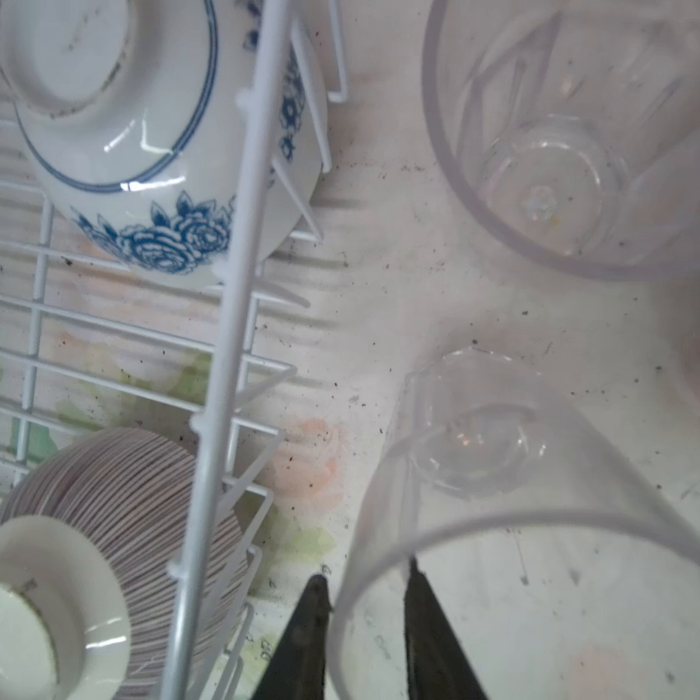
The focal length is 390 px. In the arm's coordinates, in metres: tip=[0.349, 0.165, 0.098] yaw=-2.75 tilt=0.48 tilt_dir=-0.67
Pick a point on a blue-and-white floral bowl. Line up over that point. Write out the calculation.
Blue-and-white floral bowl: pixel (126, 76)
Spot straight below the gripper: (408, 479)
Gap right in the picture ≈ -0.066 m
Gap up in the picture ≈ 0.125 m
Picture right, in the arm's axes = (cos(yaw), sin(yaw)) = (cos(-2.75), sin(-2.75)) = (-0.924, -0.382)
Picture up, in the arm's axes = (-sin(yaw), cos(yaw)) = (0.382, -0.924)
Move = gap right × picture right + gap up × picture up = -0.066 × (-0.924, -0.382) + 0.125 × (0.382, -0.924) = (0.109, -0.090) m
Target = tip + move = (0.349, 0.165) + (0.109, -0.090) = (0.458, 0.075) m
Distance to move = √(0.109² + (-0.090)²) = 0.141 m
Lined up before moving (within 0.02 m)? 0.141 ≥ 0.02, so no
